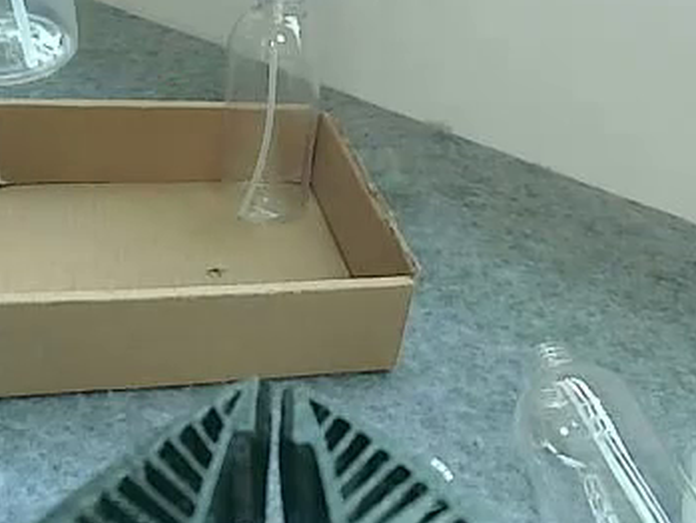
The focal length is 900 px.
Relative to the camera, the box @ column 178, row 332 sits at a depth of 11.6 inches.
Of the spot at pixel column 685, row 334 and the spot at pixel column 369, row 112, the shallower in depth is the spot at pixel column 685, row 334.
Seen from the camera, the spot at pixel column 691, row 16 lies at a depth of 16.4 inches.
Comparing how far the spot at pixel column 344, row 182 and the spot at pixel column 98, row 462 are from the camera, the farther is the spot at pixel column 344, row 182.
